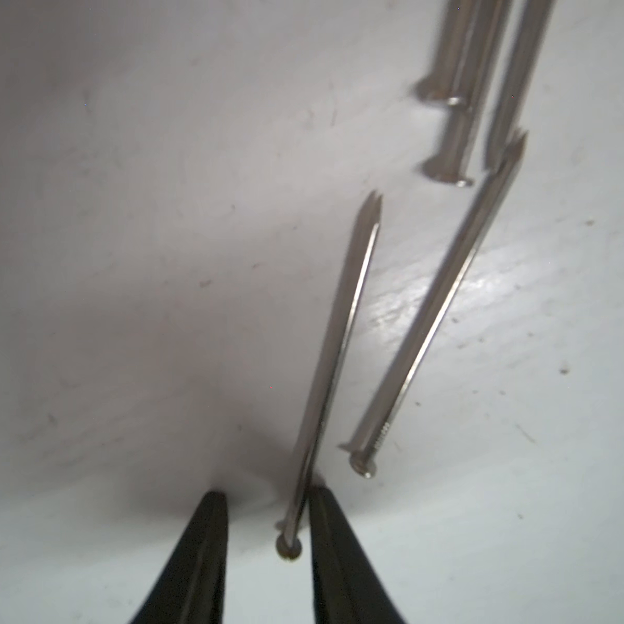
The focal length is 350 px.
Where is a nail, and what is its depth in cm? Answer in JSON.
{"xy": [388, 397], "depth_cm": 7.3}
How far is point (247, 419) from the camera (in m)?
0.075
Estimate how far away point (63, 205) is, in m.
0.061
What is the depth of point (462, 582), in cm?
9.4
